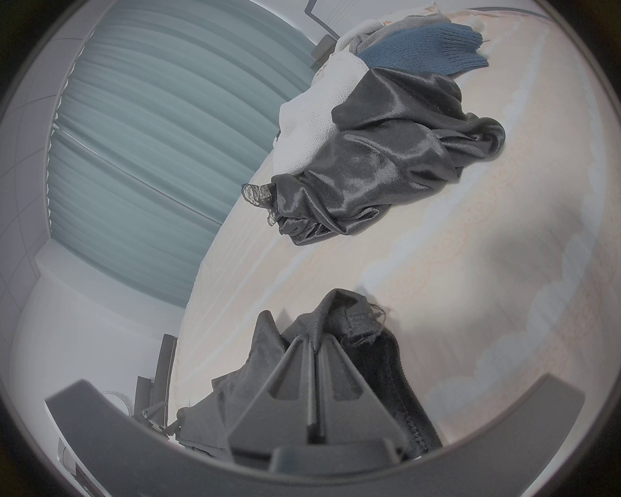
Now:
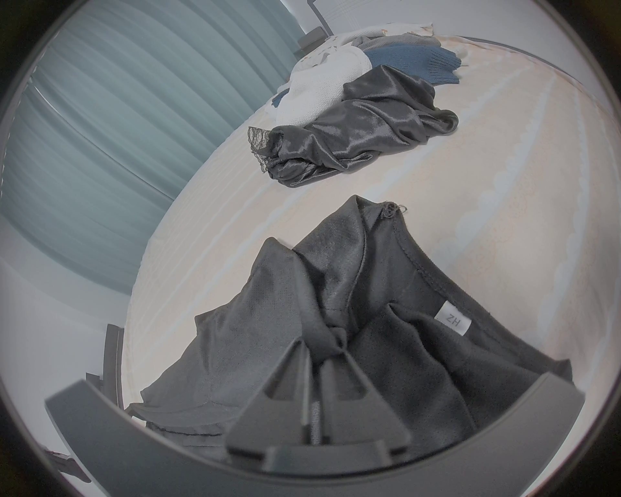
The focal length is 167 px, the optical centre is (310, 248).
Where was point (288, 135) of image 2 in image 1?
[282, 188]
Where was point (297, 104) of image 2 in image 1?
[290, 145]
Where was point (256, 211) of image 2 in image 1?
[268, 267]
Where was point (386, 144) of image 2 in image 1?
[395, 192]
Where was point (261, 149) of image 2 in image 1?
[262, 204]
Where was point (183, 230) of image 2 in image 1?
[223, 265]
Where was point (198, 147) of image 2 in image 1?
[240, 175]
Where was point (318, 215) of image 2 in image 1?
[314, 293]
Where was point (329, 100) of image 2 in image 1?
[323, 133]
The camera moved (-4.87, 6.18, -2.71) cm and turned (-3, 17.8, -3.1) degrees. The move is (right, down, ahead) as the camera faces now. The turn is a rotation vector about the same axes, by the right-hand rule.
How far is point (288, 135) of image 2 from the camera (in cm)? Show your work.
In image 1: (282, 188)
Lens distortion: too large to triangulate
Depth ≈ 17.5 cm
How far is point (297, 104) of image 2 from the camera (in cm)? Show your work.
In image 1: (290, 145)
Lens distortion: too large to triangulate
Depth ≈ 17.7 cm
